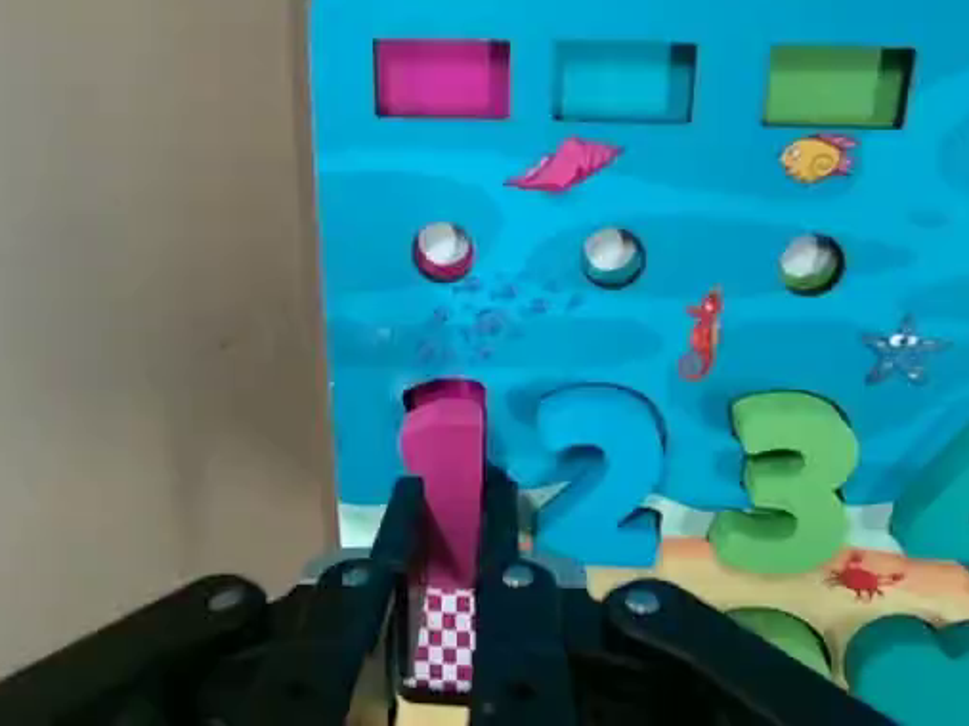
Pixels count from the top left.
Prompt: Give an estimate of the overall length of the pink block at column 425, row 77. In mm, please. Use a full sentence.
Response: The object referred to as the pink block at column 425, row 77 is roughly 24 mm long.

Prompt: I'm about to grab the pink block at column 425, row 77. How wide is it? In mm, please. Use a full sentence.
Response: The physical width of the pink block at column 425, row 77 comes out to 14 mm.

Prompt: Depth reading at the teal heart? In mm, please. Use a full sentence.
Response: The teal heart appears at a camera distance of 155 mm.

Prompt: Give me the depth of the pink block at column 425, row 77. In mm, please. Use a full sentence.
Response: The pink block at column 425, row 77 sits 136 mm from the camera.

